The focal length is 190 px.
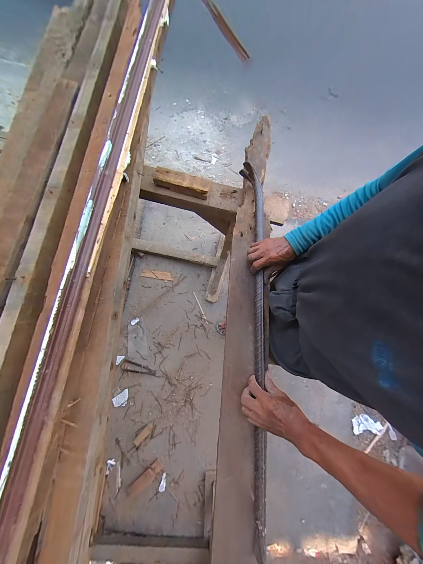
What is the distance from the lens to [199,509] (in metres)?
1.049

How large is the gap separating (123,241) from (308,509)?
1719 millimetres

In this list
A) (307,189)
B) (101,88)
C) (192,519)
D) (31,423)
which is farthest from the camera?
(307,189)

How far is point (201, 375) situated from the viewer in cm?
123.0

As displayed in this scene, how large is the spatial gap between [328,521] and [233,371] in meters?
1.372

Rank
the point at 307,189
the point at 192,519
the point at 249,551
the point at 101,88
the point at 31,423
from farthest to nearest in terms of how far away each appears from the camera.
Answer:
the point at 307,189
the point at 192,519
the point at 101,88
the point at 249,551
the point at 31,423

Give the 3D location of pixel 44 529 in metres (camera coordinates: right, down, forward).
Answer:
(-0.330, 0.488, 0.373)

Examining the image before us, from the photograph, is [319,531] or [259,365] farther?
[319,531]

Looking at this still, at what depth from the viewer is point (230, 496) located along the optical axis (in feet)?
1.406

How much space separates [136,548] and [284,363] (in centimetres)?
142.6

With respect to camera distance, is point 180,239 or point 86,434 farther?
point 180,239

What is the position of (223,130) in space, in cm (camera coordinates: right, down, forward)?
(11.7, -148.9, 186.2)

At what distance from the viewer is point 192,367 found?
1.246 meters

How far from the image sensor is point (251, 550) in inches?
16.06

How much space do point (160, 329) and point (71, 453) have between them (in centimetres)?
90.1

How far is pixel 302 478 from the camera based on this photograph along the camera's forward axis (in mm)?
1090

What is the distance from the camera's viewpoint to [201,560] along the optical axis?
3.205 ft

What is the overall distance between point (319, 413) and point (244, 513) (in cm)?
100.1

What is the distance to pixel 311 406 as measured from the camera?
46.41 inches

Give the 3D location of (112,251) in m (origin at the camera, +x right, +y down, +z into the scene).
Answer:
(-0.262, -0.082, 0.503)

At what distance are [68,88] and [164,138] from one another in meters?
1.459

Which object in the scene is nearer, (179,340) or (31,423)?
(31,423)

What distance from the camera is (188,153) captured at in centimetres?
173.7
